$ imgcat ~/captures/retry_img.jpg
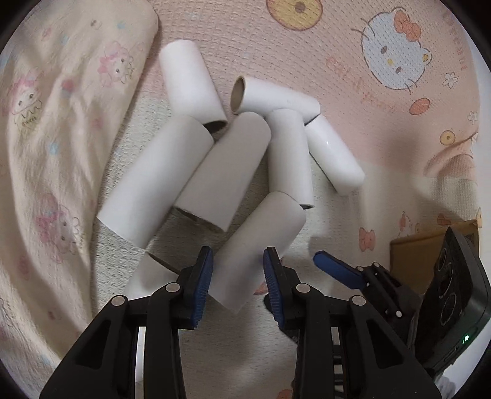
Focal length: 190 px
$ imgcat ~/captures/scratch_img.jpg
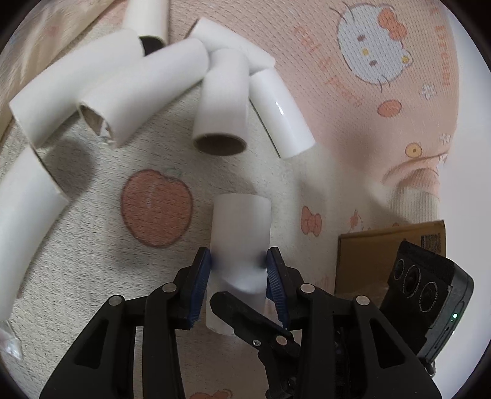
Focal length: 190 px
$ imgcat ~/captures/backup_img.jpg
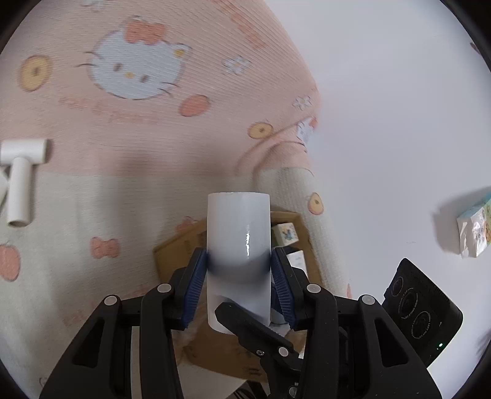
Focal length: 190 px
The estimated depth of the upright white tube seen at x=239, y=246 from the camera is 0.110 meters.
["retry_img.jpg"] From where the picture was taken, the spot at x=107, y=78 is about 0.100 meters away.
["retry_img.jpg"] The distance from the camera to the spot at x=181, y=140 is 0.126 meters.
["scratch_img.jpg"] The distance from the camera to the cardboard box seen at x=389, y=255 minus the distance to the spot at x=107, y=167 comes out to 0.108 meters.
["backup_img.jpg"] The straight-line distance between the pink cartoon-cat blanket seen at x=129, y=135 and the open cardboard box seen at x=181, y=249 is 0.262 meters.
